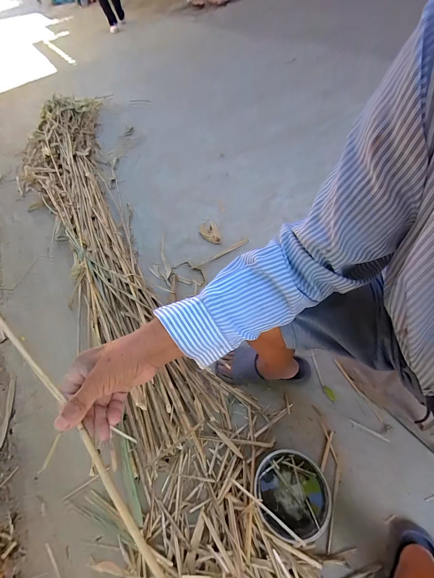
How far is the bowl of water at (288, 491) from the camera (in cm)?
60.8
